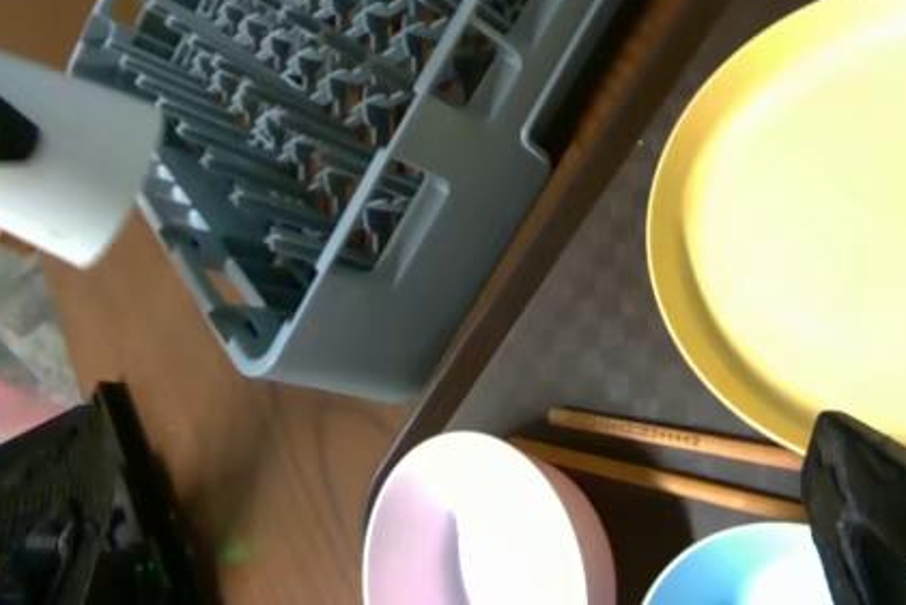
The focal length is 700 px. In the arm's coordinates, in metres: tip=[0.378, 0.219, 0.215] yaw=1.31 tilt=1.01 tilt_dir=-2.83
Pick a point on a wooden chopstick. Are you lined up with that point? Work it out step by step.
Wooden chopstick: pixel (754, 455)
Going straight down, the gripper lands at: (848, 474)
Offset right in the image ≈ -0.032 m
Offset up in the image ≈ 0.007 m
Image right, in the arm's axes = (cos(yaw), sin(yaw)) = (cos(1.31), sin(1.31)) = (0.258, 0.966)
Image up, in the arm's axes = (-sin(yaw), cos(yaw)) = (-0.966, 0.258)
Move = offset right · image right + offset up · image up = -0.032 · (0.258, 0.966) + 0.007 · (-0.966, 0.258) = (-0.015, -0.029) m
Target = tip + move = (0.378, 0.219) + (-0.015, -0.029) = (0.363, 0.190) m
Length of the move = √((-0.015)² + (-0.029)²) = 0.033 m
Lined up (within 0.02 m)? 0.033 ≥ 0.02, so no
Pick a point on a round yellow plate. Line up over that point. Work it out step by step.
Round yellow plate: pixel (898, 203)
Going straight down, the gripper lands at: (848, 474)
Offset right in the image ≈ 0.033 m
Offset up in the image ≈ 0.096 m
Image right, in the arm's axes = (cos(yaw), sin(yaw)) = (cos(1.31), sin(1.31)) = (0.258, 0.966)
Image up, in the arm's axes = (-sin(yaw), cos(yaw)) = (-0.966, 0.258)
Move = offset right · image right + offset up · image up = 0.033 · (0.258, 0.966) + 0.096 · (-0.966, 0.258) = (-0.084, 0.057) m
Target = tip + move = (0.378, 0.219) + (-0.084, 0.057) = (0.294, 0.276) m
Length of the move = √((-0.084)² + 0.057²) = 0.102 m
Lined up before the move (within 0.02 m)? 0.102 ≥ 0.02, so no
